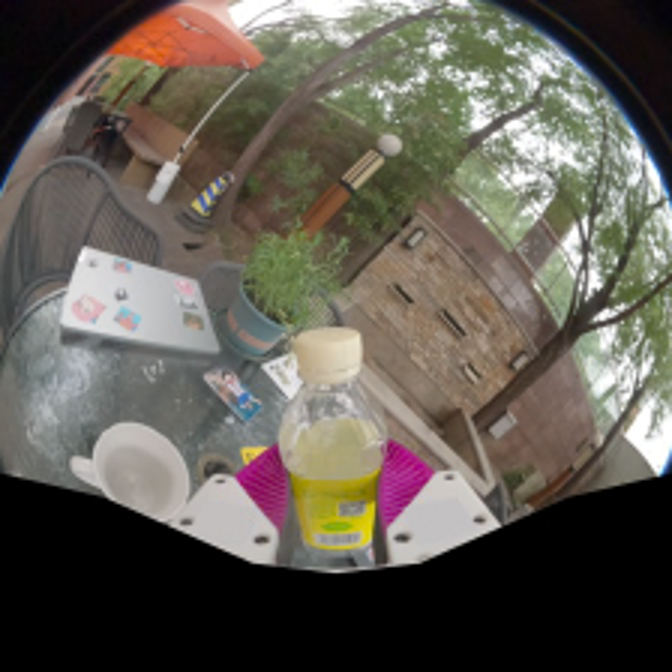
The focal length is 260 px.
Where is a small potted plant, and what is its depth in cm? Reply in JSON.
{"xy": [280, 277], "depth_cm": 47.3}
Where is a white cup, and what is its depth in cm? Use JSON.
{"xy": [136, 466], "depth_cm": 17.5}
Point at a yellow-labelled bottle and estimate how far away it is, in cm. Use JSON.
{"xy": [331, 439], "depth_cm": 9.6}
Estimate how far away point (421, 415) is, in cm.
352.6
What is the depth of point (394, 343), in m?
3.553
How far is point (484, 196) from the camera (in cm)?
268.9
